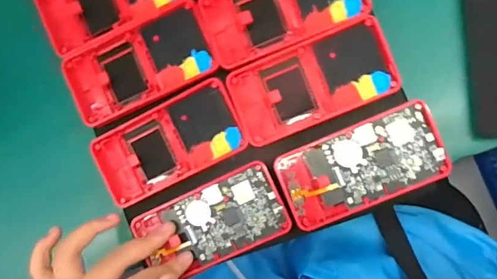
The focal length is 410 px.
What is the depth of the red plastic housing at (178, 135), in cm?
33.2
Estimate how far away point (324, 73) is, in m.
0.304
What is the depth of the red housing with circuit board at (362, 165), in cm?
30.8
